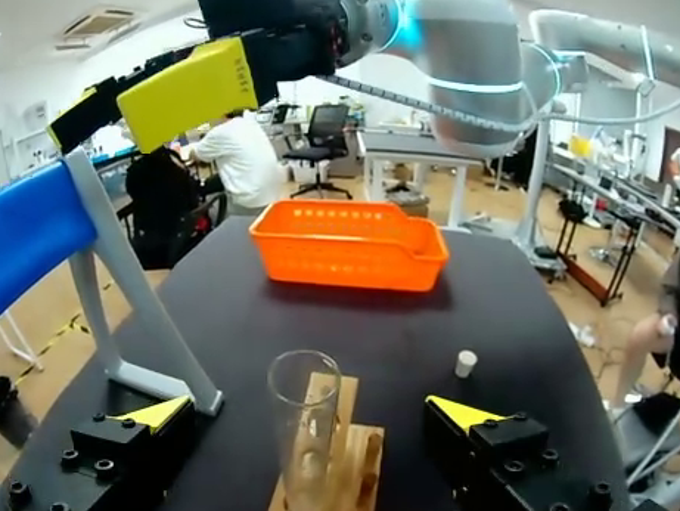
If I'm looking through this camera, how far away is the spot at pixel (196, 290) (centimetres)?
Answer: 46.9 cm.
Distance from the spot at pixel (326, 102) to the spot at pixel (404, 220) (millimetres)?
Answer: 4725 mm.
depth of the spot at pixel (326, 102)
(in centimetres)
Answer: 462.0 cm.
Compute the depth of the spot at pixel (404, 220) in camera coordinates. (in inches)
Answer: 22.1 in.
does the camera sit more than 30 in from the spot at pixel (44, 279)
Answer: Yes.
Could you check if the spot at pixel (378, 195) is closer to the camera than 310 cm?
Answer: Yes.
